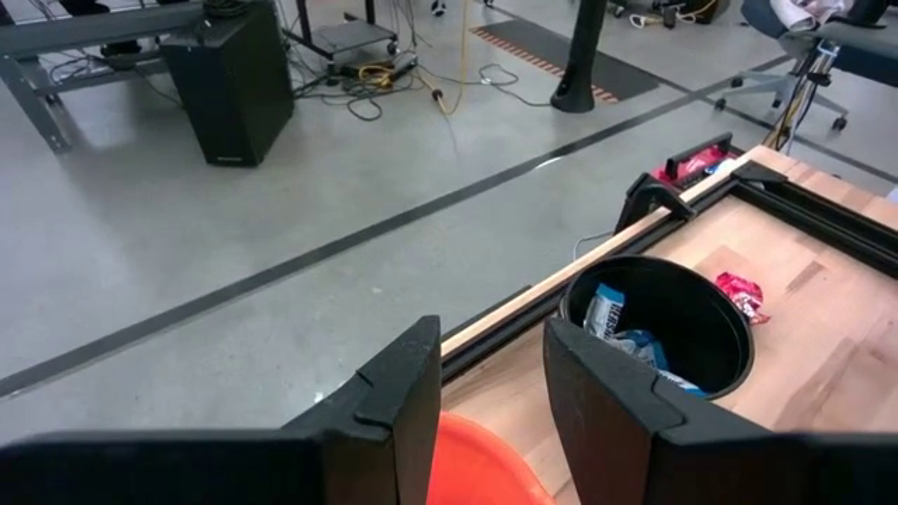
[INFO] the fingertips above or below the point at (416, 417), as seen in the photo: above
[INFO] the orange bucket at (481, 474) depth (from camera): 10.9 inches
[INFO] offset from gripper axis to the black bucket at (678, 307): right: 7.8 inches and down: 5.3 inches
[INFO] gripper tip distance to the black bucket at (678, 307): 14.7 inches
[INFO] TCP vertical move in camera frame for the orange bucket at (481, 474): down
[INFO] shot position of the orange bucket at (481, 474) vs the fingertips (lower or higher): lower
